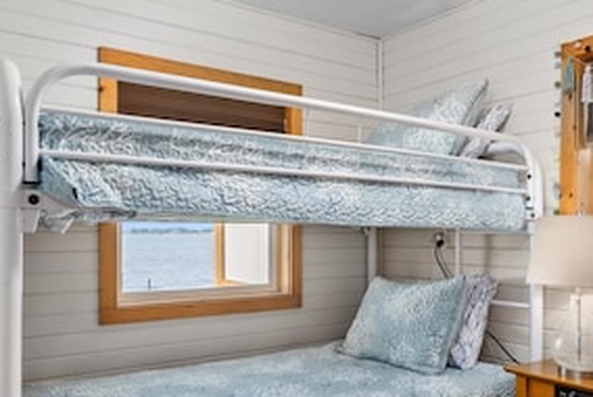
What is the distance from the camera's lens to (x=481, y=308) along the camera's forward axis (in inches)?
109

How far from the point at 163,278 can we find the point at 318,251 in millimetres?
928

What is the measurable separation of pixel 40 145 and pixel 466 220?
1.68 metres

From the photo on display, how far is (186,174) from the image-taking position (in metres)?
1.72

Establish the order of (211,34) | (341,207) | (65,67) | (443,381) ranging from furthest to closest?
(211,34)
(443,381)
(341,207)
(65,67)

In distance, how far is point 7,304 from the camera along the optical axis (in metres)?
1.53

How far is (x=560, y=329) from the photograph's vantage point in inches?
104

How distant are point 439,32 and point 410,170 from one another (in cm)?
139

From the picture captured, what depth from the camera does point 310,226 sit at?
344 cm

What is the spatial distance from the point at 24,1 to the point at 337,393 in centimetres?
217

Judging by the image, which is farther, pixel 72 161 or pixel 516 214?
pixel 516 214

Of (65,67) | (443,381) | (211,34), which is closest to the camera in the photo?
(65,67)

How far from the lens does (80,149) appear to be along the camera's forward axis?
159cm

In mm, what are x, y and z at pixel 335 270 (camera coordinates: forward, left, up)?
(3538, -244, -448)

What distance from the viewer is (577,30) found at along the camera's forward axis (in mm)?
2659

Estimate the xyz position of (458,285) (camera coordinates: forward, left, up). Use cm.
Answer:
(274, -78, -42)

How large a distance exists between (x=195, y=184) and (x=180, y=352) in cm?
148

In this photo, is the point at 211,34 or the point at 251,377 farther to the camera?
the point at 211,34

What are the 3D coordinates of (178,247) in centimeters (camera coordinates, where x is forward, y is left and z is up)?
(316, 63, -27)

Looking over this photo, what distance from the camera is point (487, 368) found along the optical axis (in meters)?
2.69

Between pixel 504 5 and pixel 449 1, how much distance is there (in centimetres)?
31

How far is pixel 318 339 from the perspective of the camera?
342 cm

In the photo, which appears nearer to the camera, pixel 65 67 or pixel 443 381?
pixel 65 67
